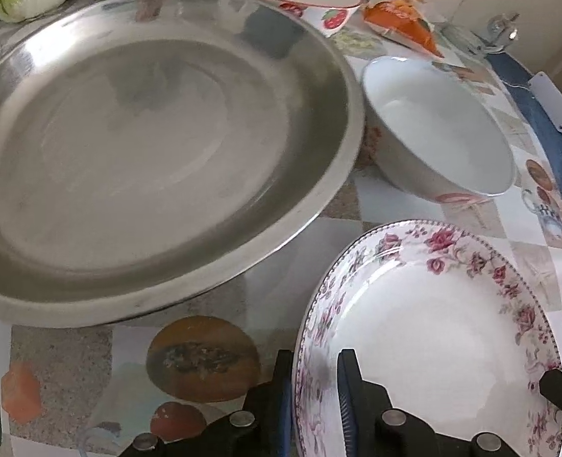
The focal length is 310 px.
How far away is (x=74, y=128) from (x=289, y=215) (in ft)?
0.45

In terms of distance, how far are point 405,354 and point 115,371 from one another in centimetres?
14.3

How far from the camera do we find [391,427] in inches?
2.58

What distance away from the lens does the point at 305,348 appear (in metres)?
0.11

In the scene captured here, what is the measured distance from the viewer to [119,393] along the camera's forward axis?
0.378ft

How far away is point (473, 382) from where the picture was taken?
0.14m

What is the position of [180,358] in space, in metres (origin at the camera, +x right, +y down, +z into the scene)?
(-0.047, 0.057, 0.129)

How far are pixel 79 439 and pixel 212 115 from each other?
0.577 ft

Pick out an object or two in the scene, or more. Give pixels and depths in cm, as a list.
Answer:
- large steel tray (135,141): 14.5 cm
- white floral plate (437,336): 14.6 cm
- white bowl (437,126): 20.0 cm

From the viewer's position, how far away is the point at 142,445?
2.36 inches

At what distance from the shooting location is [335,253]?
0.546ft

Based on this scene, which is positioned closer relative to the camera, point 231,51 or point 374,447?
point 374,447

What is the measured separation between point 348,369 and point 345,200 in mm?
109

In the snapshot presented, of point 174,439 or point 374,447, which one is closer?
point 374,447

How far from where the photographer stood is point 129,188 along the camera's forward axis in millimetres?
132

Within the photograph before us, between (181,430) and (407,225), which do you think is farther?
(407,225)

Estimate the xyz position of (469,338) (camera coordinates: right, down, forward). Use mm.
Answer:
(109, 61, 149)

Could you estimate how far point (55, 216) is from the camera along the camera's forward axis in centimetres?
11.6
